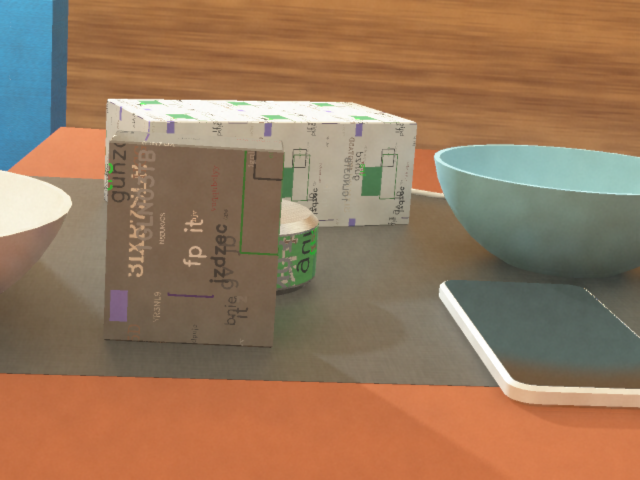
Prompt: which is deeper the bowl @ <547, 214> or the box @ <192, 239>
Response: The bowl is farther.

Prompt: closer one? point <122, 223> / point <36, 275>
Response: Point <122, 223> is closest.

Prompt: Please report the distance between the lens and the phone @ <548, 343>.
Response: Looks like 519 mm.

Prompt: Is point <268, 103> less than 1000 mm away from where the picture was taken?
Response: Yes.

